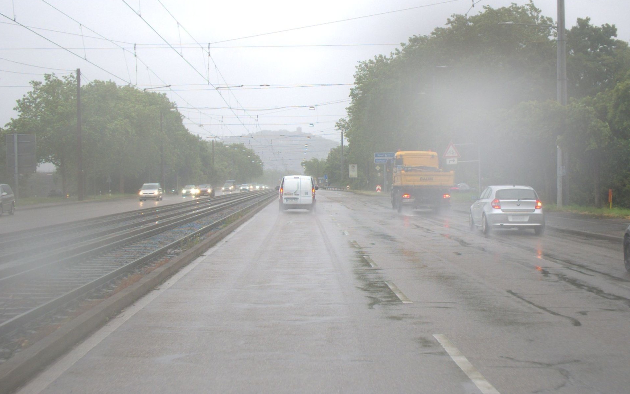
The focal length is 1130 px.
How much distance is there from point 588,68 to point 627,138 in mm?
36535

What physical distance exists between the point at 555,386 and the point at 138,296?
21.7 feet

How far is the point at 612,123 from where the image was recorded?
4231 cm

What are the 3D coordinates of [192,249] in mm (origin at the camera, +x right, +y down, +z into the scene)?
(-2526, 1074, 23447)

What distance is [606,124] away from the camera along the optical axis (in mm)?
42165

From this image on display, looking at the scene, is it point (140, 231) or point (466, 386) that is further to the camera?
point (140, 231)

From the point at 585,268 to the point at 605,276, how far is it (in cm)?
170

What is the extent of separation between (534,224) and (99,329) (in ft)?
71.2

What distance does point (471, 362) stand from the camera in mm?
9680

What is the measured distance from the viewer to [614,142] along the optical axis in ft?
138

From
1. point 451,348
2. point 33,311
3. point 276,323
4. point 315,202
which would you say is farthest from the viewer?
point 315,202

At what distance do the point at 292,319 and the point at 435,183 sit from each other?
40156mm

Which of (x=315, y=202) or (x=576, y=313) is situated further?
(x=315, y=202)

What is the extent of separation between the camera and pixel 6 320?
13561 millimetres

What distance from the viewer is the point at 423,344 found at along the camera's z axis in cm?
1067

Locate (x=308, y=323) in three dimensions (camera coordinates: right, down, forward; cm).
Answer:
(-7, 136, 1231)

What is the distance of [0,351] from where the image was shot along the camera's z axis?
35.5 feet

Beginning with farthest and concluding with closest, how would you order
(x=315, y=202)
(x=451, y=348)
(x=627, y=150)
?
(x=315, y=202) → (x=627, y=150) → (x=451, y=348)

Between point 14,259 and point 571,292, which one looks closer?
point 571,292

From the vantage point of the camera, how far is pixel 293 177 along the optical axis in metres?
52.5

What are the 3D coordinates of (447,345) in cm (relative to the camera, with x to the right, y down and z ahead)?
(125, 138, 1062)

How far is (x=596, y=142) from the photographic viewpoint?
43.4 metres

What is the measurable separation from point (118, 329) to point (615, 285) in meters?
8.38
